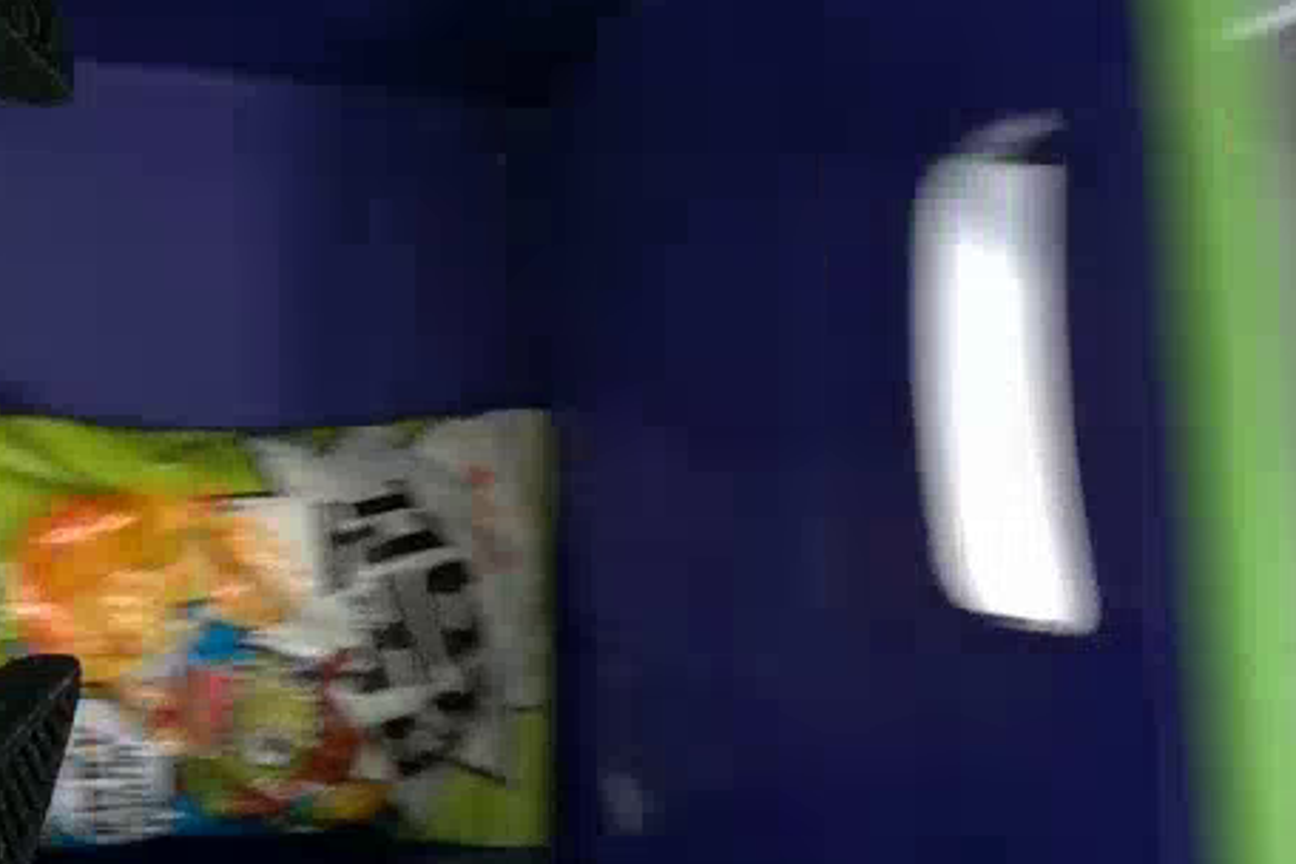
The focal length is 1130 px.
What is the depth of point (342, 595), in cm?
38.7
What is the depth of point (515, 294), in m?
0.439
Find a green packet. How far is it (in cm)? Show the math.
Position in the image: (299, 615)
Opposite edges: (207, 835), (225, 432)
Span in pixels = √((225 - 207)² + (835 - 432)²) = 403 px
Physical span ≈ 13.7 cm
Distance from the camera = focal length · physical span / span in pixels = 1130 · 13.7 / 403 = 38.4 cm
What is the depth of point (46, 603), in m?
0.361
